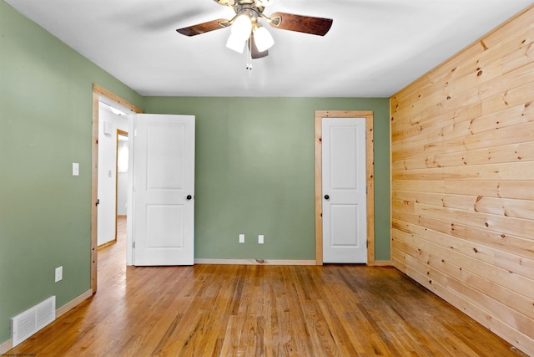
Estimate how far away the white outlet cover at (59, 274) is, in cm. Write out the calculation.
Edge pixels: (58, 266), (58, 281)
Actual size ≈ 13.2 cm
Apparent size = 281 − 266 = 15 px
Focal length ≈ 260 px
Distance = focal length × actual size ÷ apparent size = 260 × 13.2 ÷ 15 = 228.8 cm
